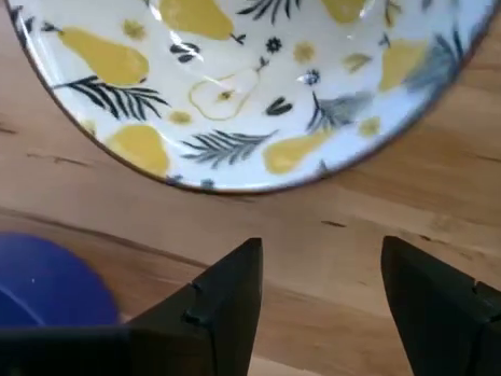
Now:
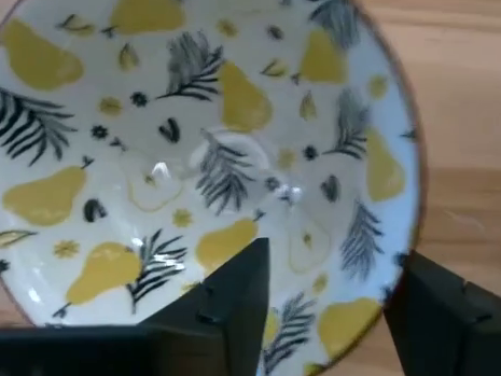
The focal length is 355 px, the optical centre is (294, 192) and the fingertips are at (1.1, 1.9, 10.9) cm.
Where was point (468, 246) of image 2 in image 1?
[483, 72]
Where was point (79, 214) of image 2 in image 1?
out of view
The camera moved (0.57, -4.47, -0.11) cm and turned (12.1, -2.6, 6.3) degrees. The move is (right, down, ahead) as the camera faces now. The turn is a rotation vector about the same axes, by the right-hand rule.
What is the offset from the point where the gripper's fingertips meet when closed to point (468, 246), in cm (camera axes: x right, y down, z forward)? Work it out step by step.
Same point in image 1: (483, 72)
Lens distortion: small
With the camera's turn undone = (483, 72) rotated by (-12.1, 2.6, -6.3) degrees = (483, 129)
Disparity in y = 129 − 246 = -117 px
Pixels from centre = 129 − 192 = -63 px
Depth = (focal length × move down − pixels from centre × move ahead) ÷ disparity = (355 × (-4.47) − (-63) × (-0.11)) ÷ (-117) = (-1586.85 − 6.93) ÷ (-117) = -1593.78 ÷ (-117) = 13.6 cm
Right of the camera = (x − centre x) × depth ÷ focal length = (468 − 294) × 13.6 ÷ 355 = 6.7 cm
Down from the camera = (y − centre y) × depth ÷ focal length = (246 − 192) × 13.6 ÷ 355 = 2.1 cm
From the fingertips = (right, down, depth) − fingertips = (6.7, 2.1, 13.6) − (1.1, 1.9, 10.9) = (5.6, 0.2, 2.7) cm
Between the fingers? no
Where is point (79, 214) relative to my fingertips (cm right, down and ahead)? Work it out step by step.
Same point in image 1: out of view, so can't triangulate
Depth ≈ 10.6 cm
Right of the camera = (x − centre x) × depth ÷ focal length = (79 − 294) × 10.6 ÷ 355 = -6.4 cm
Down from the camera = (y − centre y) × depth ÷ focal length = (214 − 192) × 10.6 ÷ 355 = 0.7 cm
From the fingertips = (right, down, depth) − fingertips = (-6.4, 0.7, 10.6) − (1.1, 1.9, 10.9) = (-7.5, -1.2, -0.3) cm
Between the fingers? no
